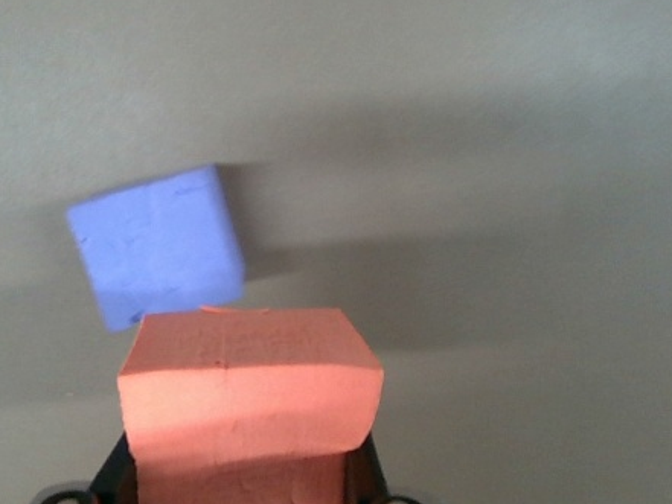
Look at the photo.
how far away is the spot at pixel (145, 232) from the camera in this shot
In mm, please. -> 247 millimetres
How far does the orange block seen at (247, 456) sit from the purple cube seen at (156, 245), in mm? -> 134 millimetres
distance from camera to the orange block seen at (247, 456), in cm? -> 13.9 centimetres
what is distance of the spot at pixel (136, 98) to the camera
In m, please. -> 0.289 metres
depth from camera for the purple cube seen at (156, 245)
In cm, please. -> 24.9 centimetres
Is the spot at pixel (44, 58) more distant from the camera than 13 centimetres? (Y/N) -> Y
